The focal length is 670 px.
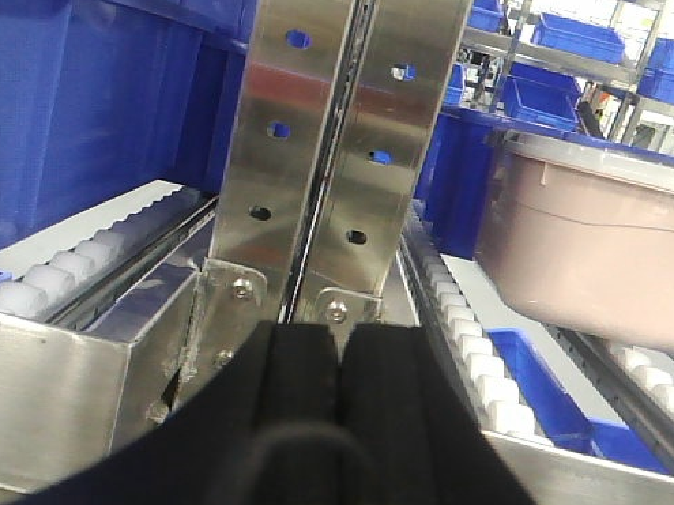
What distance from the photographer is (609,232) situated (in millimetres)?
533

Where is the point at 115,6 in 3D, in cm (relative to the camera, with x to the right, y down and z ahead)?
(-14.2, -15.8, 42.1)

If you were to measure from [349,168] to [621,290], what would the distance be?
293 mm

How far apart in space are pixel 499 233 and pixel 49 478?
1.421 ft

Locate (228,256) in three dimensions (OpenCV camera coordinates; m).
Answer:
(-0.063, 0.002, 0.385)

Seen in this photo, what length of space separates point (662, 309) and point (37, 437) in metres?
0.478

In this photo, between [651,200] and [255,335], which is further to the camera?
[651,200]

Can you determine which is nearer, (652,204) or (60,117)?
(60,117)

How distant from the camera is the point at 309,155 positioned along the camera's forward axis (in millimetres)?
371

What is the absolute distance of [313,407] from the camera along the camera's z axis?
0.295 ft

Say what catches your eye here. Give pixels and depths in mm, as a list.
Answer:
- white bin (640, 244): 536 mm
- perforated uprights (315, 135): 366 mm

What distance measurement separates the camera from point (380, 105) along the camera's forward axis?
0.365 meters

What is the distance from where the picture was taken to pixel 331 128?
36.8cm

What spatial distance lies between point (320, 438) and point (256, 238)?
0.305m

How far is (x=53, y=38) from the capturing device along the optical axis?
35.9 cm

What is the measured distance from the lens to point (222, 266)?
38.7 cm

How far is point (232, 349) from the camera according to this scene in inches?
15.73

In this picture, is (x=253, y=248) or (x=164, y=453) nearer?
(x=164, y=453)
